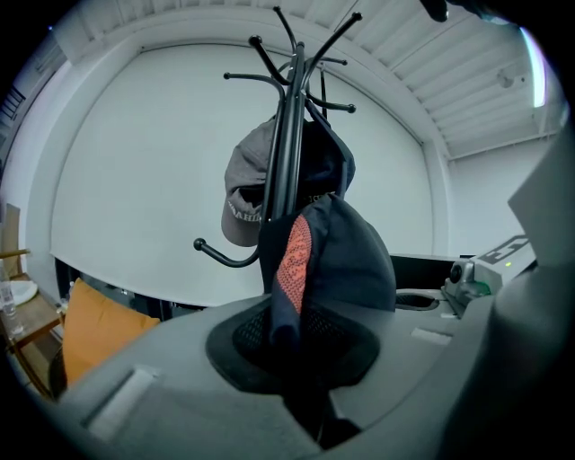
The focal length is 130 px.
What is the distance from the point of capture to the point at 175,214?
17.63 inches

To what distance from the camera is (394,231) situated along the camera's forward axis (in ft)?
2.804

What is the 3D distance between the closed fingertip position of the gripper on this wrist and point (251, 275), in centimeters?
47.2

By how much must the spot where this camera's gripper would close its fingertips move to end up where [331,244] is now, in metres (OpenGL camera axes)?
(0.029, 0.039, -0.002)

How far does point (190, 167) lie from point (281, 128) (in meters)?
0.487

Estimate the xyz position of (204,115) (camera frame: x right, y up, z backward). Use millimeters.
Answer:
(-404, 549, -483)

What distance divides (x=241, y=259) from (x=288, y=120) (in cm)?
48.6

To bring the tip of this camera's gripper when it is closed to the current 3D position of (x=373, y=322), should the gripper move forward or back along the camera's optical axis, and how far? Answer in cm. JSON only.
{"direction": "back", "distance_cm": 5.6}

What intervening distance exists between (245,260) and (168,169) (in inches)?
23.15

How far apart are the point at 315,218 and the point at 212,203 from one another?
20.08 inches

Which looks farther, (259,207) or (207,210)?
(207,210)

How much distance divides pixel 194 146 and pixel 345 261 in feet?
2.301

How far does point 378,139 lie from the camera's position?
86.9 centimetres

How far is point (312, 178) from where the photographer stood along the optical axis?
0.728 ft

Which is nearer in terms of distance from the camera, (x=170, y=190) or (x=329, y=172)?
(x=329, y=172)

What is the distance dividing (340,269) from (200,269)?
0.544 metres

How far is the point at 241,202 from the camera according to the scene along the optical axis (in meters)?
0.207

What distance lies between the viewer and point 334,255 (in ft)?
0.359

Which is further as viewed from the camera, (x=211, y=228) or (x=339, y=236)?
(x=211, y=228)

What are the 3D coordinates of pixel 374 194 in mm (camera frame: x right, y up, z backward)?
(572, 222, -794)

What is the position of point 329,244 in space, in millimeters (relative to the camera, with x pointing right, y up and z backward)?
(36, -14, -112)

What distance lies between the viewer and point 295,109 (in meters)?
0.192

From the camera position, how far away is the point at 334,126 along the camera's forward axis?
2.378 ft

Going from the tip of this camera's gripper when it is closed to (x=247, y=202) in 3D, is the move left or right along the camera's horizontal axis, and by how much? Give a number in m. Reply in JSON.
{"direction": "left", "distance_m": 0.075}

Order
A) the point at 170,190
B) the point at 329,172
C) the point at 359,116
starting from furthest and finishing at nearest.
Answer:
the point at 359,116 > the point at 170,190 > the point at 329,172

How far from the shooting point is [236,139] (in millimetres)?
529

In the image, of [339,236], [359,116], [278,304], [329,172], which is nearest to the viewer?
[278,304]
